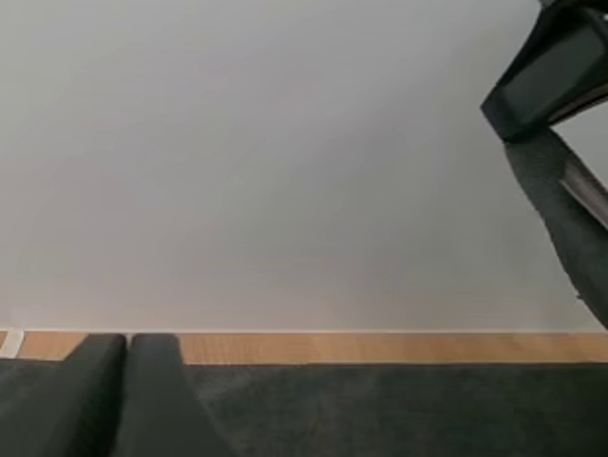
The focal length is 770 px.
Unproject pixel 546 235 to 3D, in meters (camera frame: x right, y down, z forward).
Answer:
(0.155, 0.003, 0.519)

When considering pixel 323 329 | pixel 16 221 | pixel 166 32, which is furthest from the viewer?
pixel 323 329

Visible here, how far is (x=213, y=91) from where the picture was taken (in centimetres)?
45.3

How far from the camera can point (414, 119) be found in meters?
0.474

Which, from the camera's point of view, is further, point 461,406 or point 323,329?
point 323,329

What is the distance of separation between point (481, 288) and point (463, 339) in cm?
3.7

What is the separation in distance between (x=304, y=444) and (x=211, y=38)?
9.21 inches

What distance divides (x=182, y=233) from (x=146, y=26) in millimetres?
136

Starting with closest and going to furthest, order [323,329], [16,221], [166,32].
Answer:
[166,32] < [16,221] < [323,329]

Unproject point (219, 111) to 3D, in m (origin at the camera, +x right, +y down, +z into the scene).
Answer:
(-0.052, -0.071, 0.460)

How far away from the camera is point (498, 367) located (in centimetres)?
50.2

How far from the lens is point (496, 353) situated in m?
0.524

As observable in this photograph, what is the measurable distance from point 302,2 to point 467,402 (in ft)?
0.827

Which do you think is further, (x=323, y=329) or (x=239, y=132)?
(x=323, y=329)

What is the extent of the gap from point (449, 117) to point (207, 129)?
5.81 inches

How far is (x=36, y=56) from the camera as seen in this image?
17.05 inches

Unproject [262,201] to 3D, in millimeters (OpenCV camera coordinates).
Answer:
(-27, -17, 490)

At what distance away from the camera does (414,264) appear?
52.0 cm

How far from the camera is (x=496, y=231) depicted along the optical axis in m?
0.514

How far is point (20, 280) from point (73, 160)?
0.097 m

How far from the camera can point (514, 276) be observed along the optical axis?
53.0 cm

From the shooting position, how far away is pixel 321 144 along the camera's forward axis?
47.6 cm

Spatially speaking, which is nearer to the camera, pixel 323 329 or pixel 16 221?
pixel 16 221
